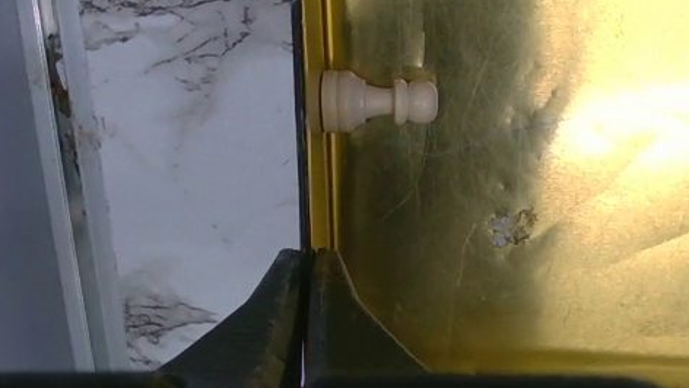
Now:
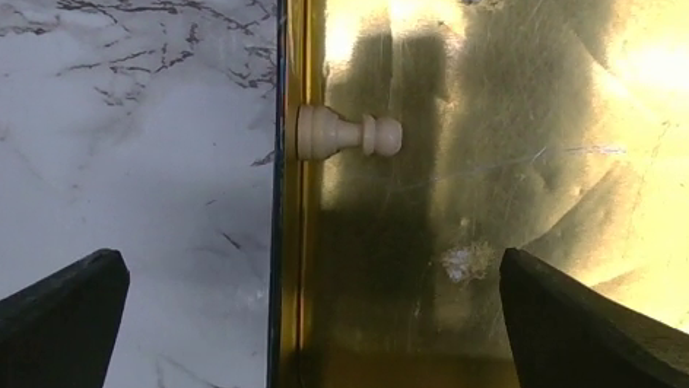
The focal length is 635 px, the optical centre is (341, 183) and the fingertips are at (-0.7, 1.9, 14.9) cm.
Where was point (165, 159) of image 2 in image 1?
[242, 130]
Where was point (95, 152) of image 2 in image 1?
[185, 133]
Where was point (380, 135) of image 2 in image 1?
[413, 102]
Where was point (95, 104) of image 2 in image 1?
[178, 92]
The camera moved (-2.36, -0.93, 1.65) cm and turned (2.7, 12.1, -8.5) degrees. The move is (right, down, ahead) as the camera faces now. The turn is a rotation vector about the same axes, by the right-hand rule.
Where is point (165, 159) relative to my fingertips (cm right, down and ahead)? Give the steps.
Same point in image 1: (242, 130)
Lens distortion: small
Without the rotation = (242, 130) rotated by (-2.7, -12.1, 8.5) degrees = (106, 133)
Shift in x = 106 - 165 = -59 px
Pixels from centre = 106 - 341 = -235 px
Depth = (focal length * move right - pixels from centre * move ahead) / shift = (635 * (-2.36) - (-235) * 1.65) / (-59) = (-1498.6 - (-387.75)) / (-59) = -1110.85 / (-59) = 18.8 cm
Right of the camera = (x - centre x) * depth / focal length = (165 - 341) * 18.8 / 635 = -5.2 cm
Down from the camera = (y - centre y) * depth / focal length = (159 - 183) * 18.8 / 635 = -0.7 cm
Offset = (right, down, depth) - fingertips = (-5.2, -0.7, 18.8) - (-0.7, 1.9, 14.9) = (-4.5, -2.6, 3.9) cm
If I closed now, would that point be between the fingertips? no
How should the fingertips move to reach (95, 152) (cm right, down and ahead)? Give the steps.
Same point in image 1: (185, 133)
Lens distortion: small
Without the rotation = (185, 133) rotated by (-2.7, -12.1, 8.5) degrees = (42, 126)
Shift in x = 42 - 95 = -53 px
Pixels from centre = 42 - 341 = -299 px
Depth = (focal length * move right - pixels from centre * move ahead) / shift = (635 * (-2.36) - (-299) * 1.65) / (-53) = (-1498.6 - (-493.35)) / (-53) = -1005.25 / (-53) = 19.0 cm
Right of the camera = (x - centre x) * depth / focal length = (95 - 341) * 19.0 / 635 = -7.4 cm
Down from the camera = (y - centre y) * depth / focal length = (152 - 183) * 19.0 / 635 = -0.9 cm
Offset = (right, down, depth) - fingertips = (-7.4, -0.9, 19.0) - (-0.7, 1.9, 14.9) = (-6.7, -2.8, 4.1) cm
If I closed now, would that point be between the fingertips? no
